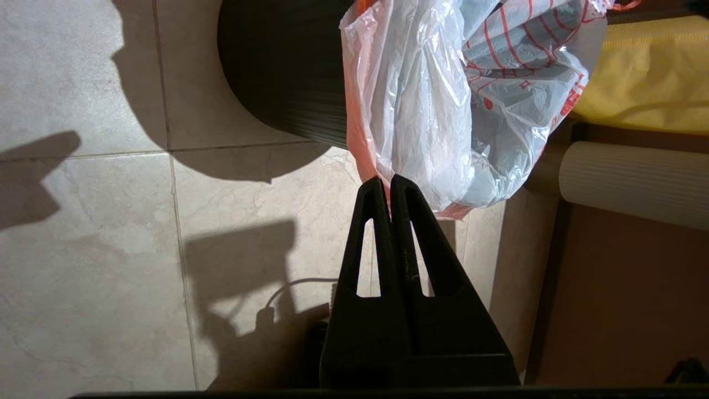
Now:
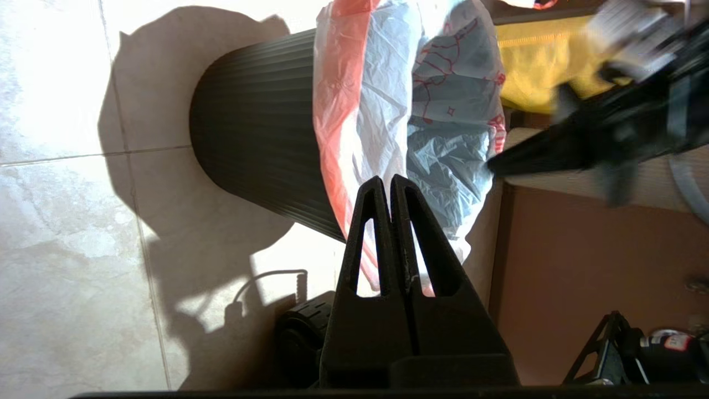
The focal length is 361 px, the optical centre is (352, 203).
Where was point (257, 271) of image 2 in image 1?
[291, 278]
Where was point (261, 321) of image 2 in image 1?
[292, 329]
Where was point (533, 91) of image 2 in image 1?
[602, 102]
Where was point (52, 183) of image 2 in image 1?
[97, 178]
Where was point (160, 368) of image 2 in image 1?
[190, 368]
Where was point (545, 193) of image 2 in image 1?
[608, 213]
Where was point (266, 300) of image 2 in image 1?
[298, 308]
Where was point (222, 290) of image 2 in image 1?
[256, 294]
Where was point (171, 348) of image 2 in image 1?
[201, 349]
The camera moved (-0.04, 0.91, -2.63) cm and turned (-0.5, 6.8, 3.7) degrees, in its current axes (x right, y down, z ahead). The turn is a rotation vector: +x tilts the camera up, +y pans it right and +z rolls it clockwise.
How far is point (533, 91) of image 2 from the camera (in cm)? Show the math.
In image 1: (602, 102)
Lens distortion: small
With the camera's turn undone = (602, 102) rotated by (0.5, -6.8, -3.7) degrees = (537, 92)
Shift in x = 537 − 533 = 4 px, too small to triangulate
Depth ≈ 85.3 cm
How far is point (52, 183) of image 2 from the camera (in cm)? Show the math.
In image 1: (97, 178)
Lens distortion: small
With the camera's turn undone = (97, 178) rotated by (0.5, -6.8, -3.7) degrees = (25, 192)
Shift in x = 25 − 52 = -27 px
Pixels from centre = 25 − 352 = -327 px
Depth = (focal length × move right − pixels from centre × move ahead) ÷ shift = (361 × (-0.04) − (-327) × (-2.63)) ÷ (-27) = (-14.44 − 860.01) ÷ (-27) = -874.45 ÷ (-27) = 32.4 cm
